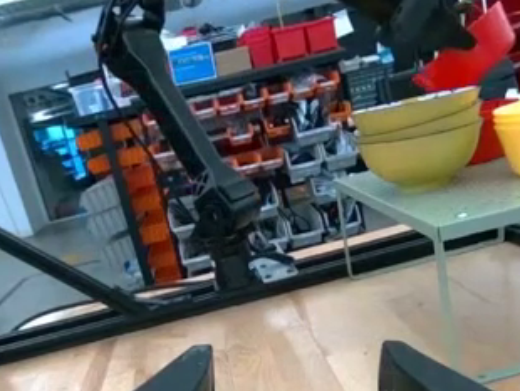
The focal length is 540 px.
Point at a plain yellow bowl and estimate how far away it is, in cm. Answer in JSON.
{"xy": [421, 161], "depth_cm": 48.5}
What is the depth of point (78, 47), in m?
4.846
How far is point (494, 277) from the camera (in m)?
0.622
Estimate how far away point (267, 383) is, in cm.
51.6
